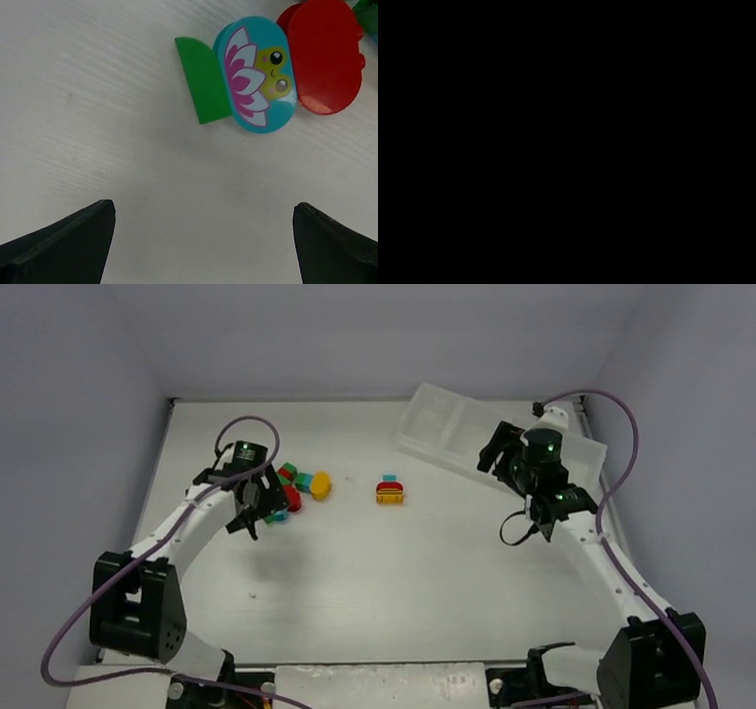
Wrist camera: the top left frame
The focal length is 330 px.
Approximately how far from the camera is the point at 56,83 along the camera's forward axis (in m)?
0.208

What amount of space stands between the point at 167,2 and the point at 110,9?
3.3 cm

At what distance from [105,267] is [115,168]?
7.9cm

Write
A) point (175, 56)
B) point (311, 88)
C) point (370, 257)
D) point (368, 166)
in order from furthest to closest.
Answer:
point (368, 166)
point (175, 56)
point (311, 88)
point (370, 257)

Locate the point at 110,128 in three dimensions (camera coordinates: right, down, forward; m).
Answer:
(-0.050, -0.008, 0.215)

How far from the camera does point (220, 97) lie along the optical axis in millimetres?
180

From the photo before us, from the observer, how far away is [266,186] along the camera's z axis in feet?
0.751

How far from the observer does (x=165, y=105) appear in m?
0.213

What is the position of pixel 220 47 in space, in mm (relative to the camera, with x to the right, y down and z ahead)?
(17, -48, 174)

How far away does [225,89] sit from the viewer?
7.05 inches

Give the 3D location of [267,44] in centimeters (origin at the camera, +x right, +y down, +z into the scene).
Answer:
(4.1, -5.1, 17.4)

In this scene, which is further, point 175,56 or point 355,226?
point 355,226

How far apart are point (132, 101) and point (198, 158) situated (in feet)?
0.183

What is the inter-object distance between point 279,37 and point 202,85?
4.7 centimetres

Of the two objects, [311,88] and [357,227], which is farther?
[357,227]

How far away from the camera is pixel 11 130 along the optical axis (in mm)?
214

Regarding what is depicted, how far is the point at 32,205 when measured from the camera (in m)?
0.228

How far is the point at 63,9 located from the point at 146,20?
47 millimetres

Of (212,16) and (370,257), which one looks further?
(212,16)

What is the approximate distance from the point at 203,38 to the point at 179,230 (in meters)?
0.131

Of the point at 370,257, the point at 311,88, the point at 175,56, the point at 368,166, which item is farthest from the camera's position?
the point at 368,166

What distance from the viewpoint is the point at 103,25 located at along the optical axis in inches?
7.88

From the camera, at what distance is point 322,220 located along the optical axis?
11.2 cm
